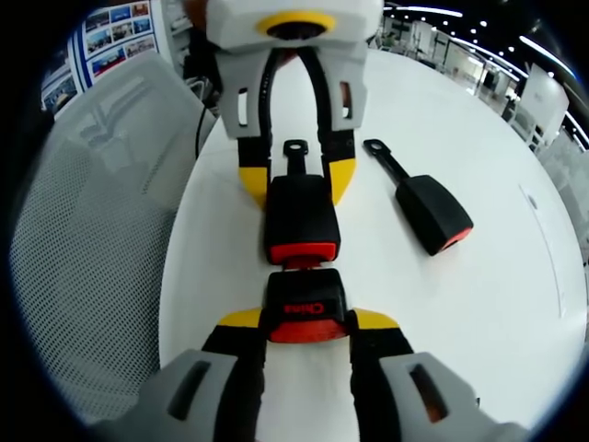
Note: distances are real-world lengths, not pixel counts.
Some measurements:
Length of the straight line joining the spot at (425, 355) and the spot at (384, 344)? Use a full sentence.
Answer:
Measured point to point, the spot at (425, 355) and the spot at (384, 344) are 0.8 inches apart.
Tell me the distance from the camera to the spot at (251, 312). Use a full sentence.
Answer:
The distance between the camera and the spot at (251, 312) comes out to 3.8 inches.
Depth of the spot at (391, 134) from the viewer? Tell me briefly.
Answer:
The spot at (391, 134) sits 9.2 inches from the camera.
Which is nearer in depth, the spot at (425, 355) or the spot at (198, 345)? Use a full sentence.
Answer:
Of the two, the spot at (425, 355) and the spot at (198, 345), the one nearest the camera is the spot at (425, 355).
